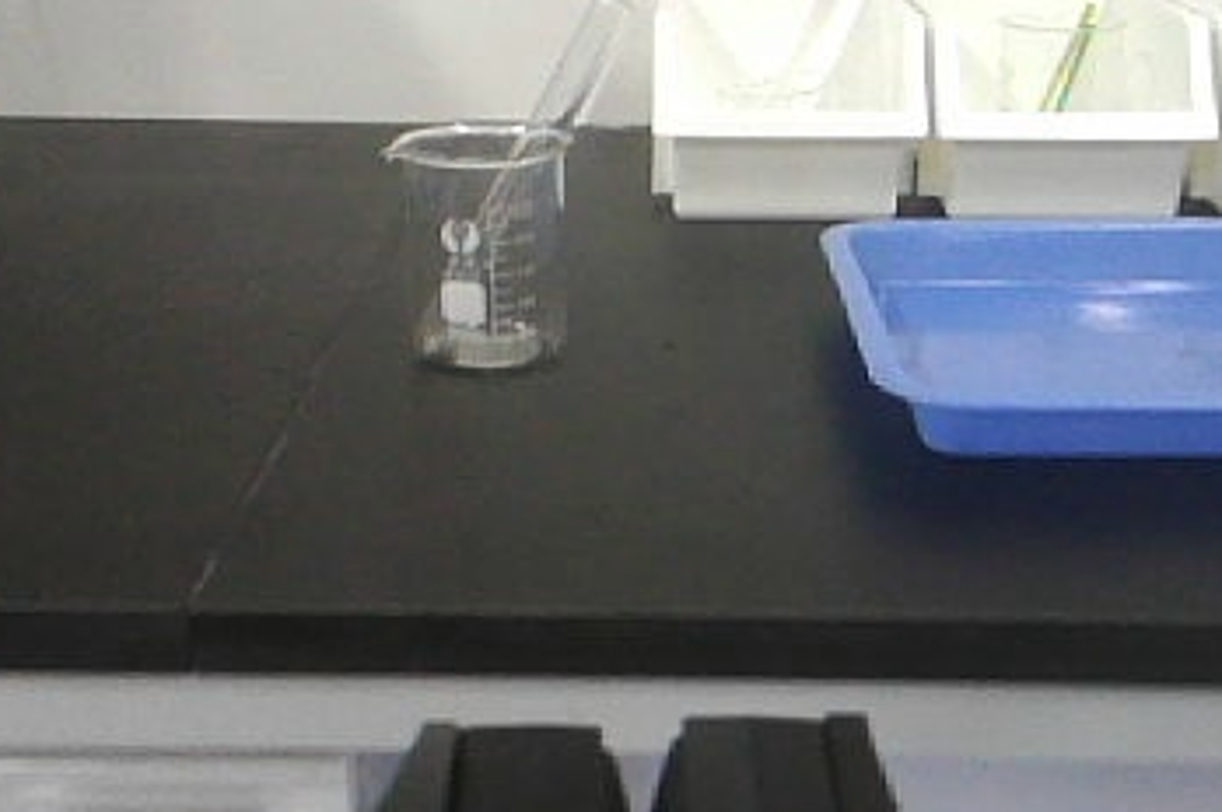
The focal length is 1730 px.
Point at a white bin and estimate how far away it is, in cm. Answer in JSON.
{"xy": [793, 75], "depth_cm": 117.2}
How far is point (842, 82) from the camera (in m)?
1.11
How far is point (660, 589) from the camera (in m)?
0.58
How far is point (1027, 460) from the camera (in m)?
0.67
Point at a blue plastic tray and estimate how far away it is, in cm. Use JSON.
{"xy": [1174, 337], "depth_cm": 80.3}
